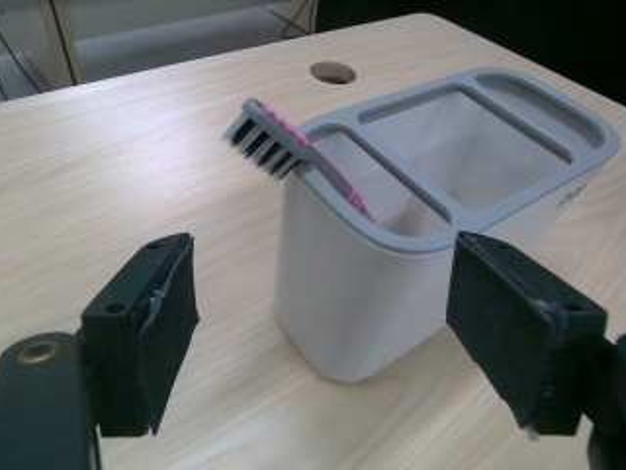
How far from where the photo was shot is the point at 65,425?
0.050 m

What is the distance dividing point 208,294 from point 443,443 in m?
0.144

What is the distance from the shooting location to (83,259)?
0.243 meters

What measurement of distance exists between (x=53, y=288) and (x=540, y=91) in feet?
0.915

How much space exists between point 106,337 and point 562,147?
0.193 m

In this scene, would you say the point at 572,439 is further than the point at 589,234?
No

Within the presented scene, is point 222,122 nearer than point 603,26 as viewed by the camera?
Yes

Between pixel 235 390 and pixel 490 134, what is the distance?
7.23 inches

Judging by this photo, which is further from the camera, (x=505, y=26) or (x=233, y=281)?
(x=505, y=26)

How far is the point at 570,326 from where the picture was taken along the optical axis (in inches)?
2.74

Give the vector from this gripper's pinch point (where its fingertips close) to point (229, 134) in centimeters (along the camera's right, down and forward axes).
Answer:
(-2.8, -4.0, 2.3)

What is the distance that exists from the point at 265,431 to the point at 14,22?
1.393 m

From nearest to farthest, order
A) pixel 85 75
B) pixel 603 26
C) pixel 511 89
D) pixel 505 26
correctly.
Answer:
pixel 511 89, pixel 603 26, pixel 505 26, pixel 85 75

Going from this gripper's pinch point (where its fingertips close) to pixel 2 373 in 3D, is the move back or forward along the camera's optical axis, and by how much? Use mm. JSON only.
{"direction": "back", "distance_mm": 56}

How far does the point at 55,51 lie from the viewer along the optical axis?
124.6cm

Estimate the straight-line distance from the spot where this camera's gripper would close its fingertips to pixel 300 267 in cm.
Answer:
7.3

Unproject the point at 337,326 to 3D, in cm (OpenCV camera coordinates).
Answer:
(1.0, 3.9, 18.5)

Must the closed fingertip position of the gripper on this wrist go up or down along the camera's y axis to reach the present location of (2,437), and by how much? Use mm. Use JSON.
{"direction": "down", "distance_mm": 17}

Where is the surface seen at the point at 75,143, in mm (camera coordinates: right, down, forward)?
(-182, -70, 312)

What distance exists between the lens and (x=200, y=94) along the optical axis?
1.255 ft

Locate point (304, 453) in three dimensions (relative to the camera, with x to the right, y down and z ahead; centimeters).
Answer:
(-0.4, 10.1, 19.5)

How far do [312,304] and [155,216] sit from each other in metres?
0.140

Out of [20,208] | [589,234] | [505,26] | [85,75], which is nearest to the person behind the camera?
[20,208]

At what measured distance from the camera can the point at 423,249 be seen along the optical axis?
0.442ft

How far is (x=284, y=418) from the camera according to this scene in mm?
204

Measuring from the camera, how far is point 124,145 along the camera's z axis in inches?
12.55

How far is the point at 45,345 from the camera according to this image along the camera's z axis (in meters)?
0.065
